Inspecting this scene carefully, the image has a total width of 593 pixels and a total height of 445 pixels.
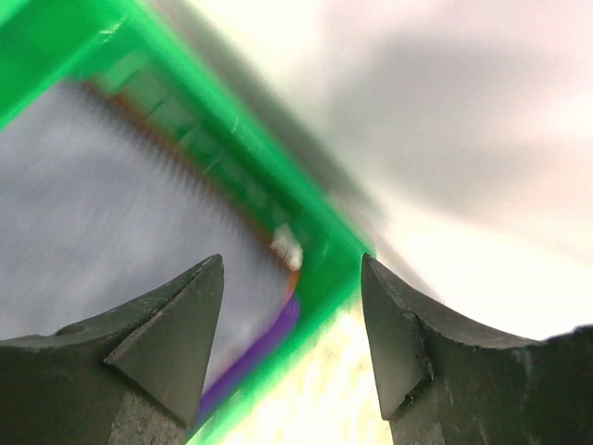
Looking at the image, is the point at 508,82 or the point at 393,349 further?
the point at 508,82

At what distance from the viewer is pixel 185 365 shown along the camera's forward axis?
103 mm

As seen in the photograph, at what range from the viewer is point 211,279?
0.424 ft

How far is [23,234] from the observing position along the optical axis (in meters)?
0.17

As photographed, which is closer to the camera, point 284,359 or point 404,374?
point 404,374

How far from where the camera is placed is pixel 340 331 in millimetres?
294

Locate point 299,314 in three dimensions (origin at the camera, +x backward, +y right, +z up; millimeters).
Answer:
(-230, -3, -59)

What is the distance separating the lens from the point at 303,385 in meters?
0.29

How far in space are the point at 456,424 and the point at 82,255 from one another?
0.588ft

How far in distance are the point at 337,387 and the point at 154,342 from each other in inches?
9.80

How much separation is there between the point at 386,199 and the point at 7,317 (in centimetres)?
21.8

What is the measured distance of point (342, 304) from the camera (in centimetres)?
22.7

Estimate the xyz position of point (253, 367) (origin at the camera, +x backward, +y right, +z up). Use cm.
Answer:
(-22.2, -3.1, -9.0)

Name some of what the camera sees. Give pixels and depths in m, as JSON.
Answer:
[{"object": "grey-blue towel", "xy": [103, 205], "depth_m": 0.177}]

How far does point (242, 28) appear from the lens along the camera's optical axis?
0.20 meters

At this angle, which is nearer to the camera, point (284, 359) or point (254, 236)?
point (254, 236)

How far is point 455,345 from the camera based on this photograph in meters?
0.06

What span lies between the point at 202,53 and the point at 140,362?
206mm
